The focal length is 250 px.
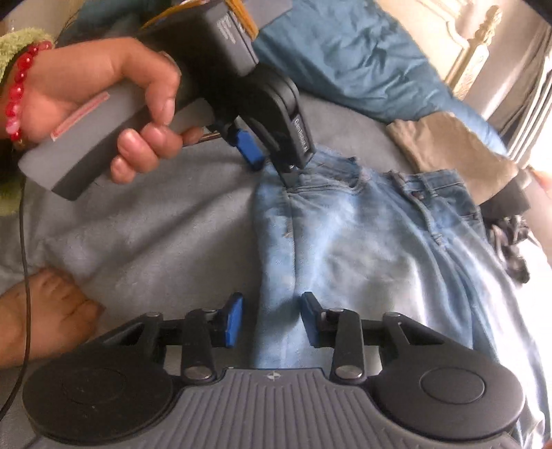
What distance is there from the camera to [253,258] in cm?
19.0

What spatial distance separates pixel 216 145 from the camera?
0.902 ft

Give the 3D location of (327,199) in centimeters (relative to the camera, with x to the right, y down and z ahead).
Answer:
(5.2, -3.5, 24.2)

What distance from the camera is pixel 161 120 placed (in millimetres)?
119

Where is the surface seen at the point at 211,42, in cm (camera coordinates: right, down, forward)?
(-3.1, -9.8, 10.0)

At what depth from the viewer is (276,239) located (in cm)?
18.9

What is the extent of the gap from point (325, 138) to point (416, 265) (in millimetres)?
229

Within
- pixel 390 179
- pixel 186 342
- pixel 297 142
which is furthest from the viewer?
pixel 390 179

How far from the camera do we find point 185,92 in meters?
0.14

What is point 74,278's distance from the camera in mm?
142

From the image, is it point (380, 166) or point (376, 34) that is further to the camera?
point (376, 34)

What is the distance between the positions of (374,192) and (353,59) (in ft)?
1.07

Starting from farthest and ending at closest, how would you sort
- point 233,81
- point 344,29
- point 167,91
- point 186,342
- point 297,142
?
point 344,29, point 297,142, point 233,81, point 167,91, point 186,342

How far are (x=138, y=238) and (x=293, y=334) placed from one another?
0.13 m

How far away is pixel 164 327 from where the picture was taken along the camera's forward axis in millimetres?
84

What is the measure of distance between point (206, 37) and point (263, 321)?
159 mm

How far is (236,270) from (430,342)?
13.6cm

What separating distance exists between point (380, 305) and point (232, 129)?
0.638ft

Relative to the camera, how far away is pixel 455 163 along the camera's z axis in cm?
41.5

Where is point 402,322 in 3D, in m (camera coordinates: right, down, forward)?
(0.047, 0.031, 0.082)

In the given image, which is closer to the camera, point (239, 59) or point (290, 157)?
point (239, 59)

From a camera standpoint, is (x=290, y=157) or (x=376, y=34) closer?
(x=290, y=157)

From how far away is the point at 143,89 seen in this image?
0.363 ft
